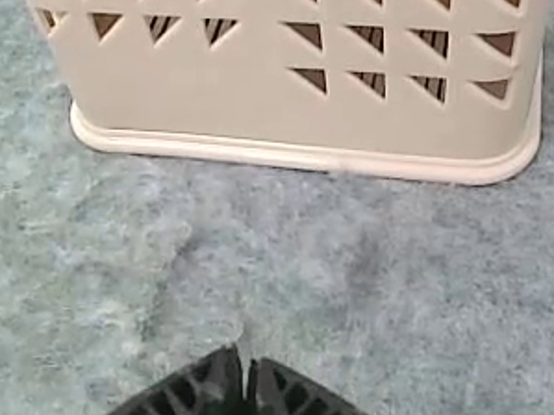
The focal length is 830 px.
Tell me whether the spot at (x=510, y=338) is closer to the camera than the spot at (x=163, y=158). (Y/N)
Y
Tell me whether the spot at (x=182, y=169) is closer to the camera than the spot at (x=360, y=388). (Y/N)
N
what is distance of the spot at (x=297, y=113) to the camera
Answer in a sentence.
In camera coordinates, the spot at (x=297, y=113) has a depth of 22.9 centimetres.
Where along the depth axis is the spot at (x=451, y=113), counting from the camera? Answer in a sentence.
From the viewpoint of this photo, the spot at (x=451, y=113) is 21.6 centimetres away.
Give me the direct distance from the spot at (x=510, y=338) to the spot at (x=204, y=234). Answer in a sentence.
Measured in 3D, the distance from the spot at (x=510, y=338) to the spot at (x=204, y=234) is 8.6 centimetres.
